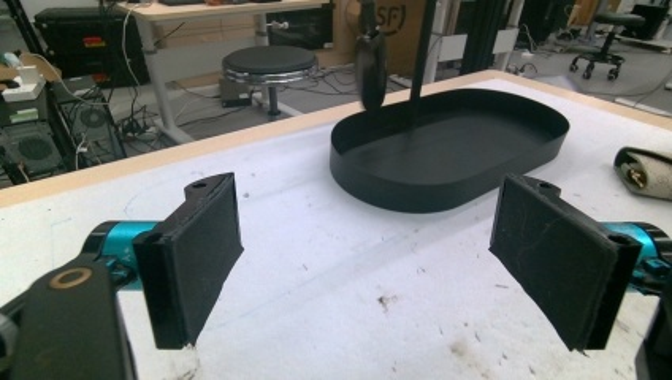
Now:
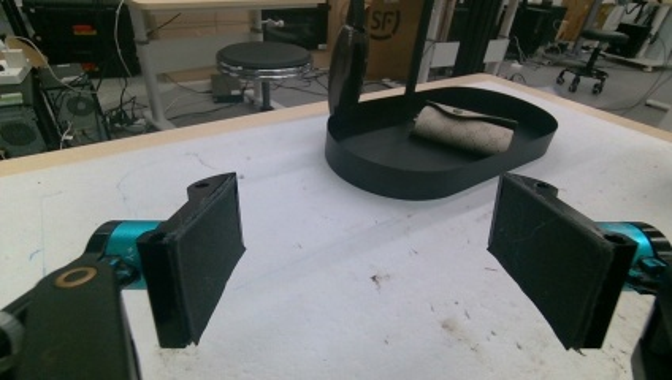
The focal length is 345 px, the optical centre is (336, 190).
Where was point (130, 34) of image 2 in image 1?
[138, 43]
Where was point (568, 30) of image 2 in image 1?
[580, 15]
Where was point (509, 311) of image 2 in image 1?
[521, 331]
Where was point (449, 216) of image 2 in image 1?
[457, 229]
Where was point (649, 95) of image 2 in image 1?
[668, 79]
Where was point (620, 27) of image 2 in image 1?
[636, 9]
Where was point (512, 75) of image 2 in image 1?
[523, 65]
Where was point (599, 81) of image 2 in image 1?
[615, 66]
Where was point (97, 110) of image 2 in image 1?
[109, 121]
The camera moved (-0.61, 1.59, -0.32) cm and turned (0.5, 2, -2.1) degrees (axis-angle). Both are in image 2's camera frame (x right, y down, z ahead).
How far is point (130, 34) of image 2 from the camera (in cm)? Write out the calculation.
Match in image 1: (138, 43)
Lens distortion: small
Corrected for the turn = (138, 43) rotated by (-0.5, -2, 2.1) degrees = (128, 36)
Shift in x = 128 - 130 = -2 px, too small to triangulate
Depth by eye ≈ 216.8 cm
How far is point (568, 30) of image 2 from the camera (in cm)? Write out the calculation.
Match in image 1: (580, 15)
Lens distortion: small
Corrected for the turn = (580, 15) rotated by (-0.5, -2, 2.1) degrees = (567, 31)
Shift in x = 567 - 568 = -1 px, too small to triangulate
Depth by eye ≈ 337.8 cm
